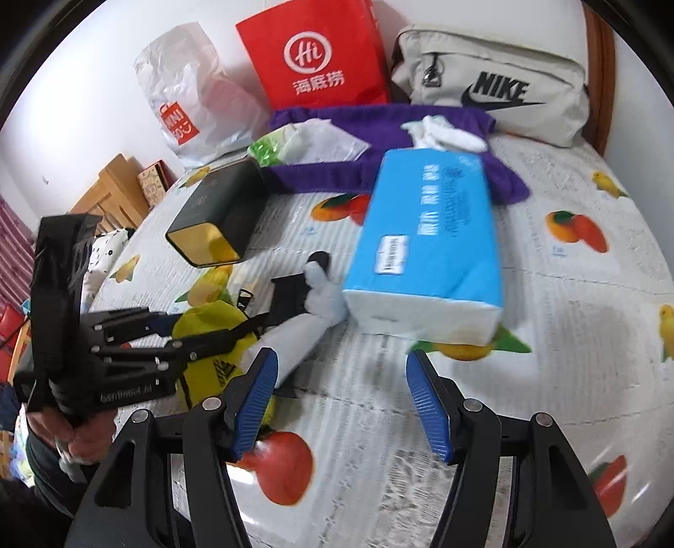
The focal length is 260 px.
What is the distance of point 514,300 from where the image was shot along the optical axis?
0.537 ft

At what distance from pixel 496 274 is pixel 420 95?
369 millimetres

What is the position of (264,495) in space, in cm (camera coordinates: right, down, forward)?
(-5.2, 14.0, 12.6)

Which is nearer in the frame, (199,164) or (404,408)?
(404,408)

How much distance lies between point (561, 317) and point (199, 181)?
1.941ft

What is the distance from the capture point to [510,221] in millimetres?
204

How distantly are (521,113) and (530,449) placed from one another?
0.435 metres

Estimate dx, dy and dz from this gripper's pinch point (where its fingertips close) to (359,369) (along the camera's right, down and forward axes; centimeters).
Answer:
(1.0, 1.9, 3.7)

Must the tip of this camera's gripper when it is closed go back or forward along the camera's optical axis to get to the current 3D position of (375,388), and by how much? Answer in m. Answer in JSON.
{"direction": "forward", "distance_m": 0.027}

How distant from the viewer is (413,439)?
13.2cm

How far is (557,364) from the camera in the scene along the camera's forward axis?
12.7 cm

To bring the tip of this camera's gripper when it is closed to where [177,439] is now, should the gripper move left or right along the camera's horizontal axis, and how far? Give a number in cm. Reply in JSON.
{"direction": "left", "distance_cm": 5.3}

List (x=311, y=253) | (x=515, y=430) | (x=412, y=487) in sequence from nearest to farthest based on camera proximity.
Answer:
(x=515, y=430) < (x=412, y=487) < (x=311, y=253)

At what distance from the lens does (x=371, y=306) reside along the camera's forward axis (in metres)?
0.146

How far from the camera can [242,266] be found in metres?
0.254

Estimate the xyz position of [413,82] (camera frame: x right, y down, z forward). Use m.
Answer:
(0.119, -0.344, 0.326)

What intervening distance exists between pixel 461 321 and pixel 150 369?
17.5 cm

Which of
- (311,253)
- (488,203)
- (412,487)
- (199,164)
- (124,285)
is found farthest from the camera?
(199,164)

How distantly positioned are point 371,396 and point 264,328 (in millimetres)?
101

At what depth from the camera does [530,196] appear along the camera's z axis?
8.48 inches

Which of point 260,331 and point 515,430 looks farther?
point 260,331

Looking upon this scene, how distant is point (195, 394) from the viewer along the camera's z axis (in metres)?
0.149

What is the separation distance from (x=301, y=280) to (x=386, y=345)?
95 mm

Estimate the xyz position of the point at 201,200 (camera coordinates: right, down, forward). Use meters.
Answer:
(-0.150, -0.091, 0.236)

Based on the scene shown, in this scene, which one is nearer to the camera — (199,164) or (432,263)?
(432,263)

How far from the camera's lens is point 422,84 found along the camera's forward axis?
1.008 ft

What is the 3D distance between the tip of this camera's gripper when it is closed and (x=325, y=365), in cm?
4.9
